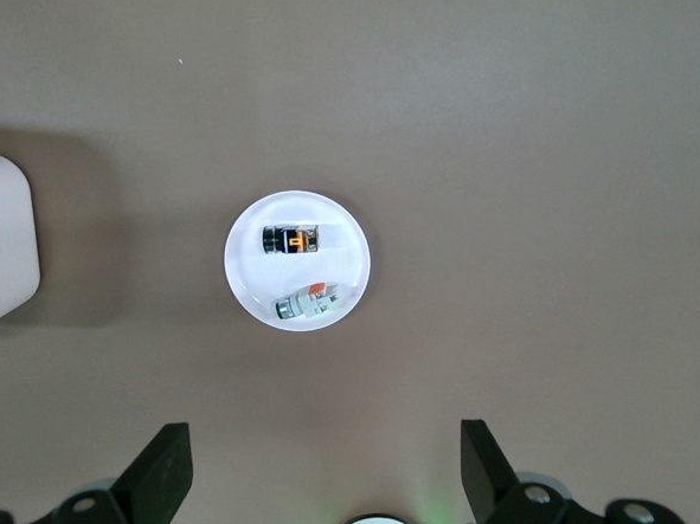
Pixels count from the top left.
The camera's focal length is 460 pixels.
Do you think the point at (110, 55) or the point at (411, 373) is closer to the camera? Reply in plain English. The point at (110, 55) is the nearer one.
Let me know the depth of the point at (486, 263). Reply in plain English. Close to 59.6cm.
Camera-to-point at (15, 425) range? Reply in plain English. It's 67.2cm away.
